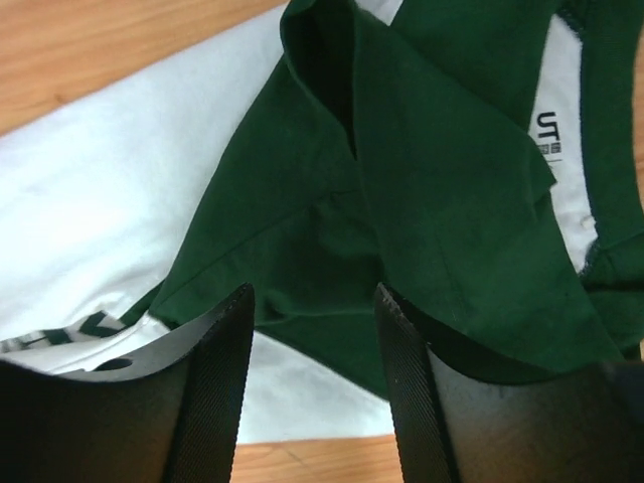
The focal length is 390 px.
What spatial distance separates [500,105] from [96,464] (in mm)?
197

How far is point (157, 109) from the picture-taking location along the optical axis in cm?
19.9

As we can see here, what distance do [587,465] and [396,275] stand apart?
15.7 centimetres

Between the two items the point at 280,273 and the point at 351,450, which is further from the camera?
the point at 351,450

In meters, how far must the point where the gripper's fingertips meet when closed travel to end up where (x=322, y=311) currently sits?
0.049

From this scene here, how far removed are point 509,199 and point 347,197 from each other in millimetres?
75

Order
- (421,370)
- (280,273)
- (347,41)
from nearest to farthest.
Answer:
(421,370), (347,41), (280,273)

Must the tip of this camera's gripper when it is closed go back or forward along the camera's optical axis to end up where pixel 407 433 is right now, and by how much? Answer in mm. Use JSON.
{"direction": "back", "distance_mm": 53}

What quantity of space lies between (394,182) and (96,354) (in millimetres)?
196

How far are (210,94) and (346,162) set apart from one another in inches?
3.04

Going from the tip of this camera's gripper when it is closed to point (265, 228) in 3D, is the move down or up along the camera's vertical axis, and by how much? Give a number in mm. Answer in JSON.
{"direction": "up", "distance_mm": 26}

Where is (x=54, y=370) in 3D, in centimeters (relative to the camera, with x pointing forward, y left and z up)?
(23.6, 16.1, -8.1)

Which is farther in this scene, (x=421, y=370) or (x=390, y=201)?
(x=390, y=201)

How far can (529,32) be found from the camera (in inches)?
6.67

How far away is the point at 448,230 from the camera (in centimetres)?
18.5

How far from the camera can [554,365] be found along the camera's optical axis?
0.689 feet

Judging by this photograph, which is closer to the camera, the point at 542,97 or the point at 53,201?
the point at 542,97

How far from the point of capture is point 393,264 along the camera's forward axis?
0.192 meters

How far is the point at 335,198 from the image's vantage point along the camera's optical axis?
18.9 centimetres

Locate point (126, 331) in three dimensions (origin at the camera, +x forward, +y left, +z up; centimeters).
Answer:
(21.7, 10.7, -5.2)

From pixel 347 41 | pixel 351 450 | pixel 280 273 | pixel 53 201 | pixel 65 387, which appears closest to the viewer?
pixel 65 387

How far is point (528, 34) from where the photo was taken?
0.556 feet

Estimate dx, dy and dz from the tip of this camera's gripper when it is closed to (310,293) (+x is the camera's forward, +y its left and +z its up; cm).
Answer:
(4.4, 0.2, -0.6)

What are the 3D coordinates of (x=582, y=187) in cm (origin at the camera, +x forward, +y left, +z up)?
(19.6, -13.5, 2.7)

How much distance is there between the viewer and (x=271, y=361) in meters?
0.227

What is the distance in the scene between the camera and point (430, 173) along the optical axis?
7.11 inches

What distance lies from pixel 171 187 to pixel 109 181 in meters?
0.035
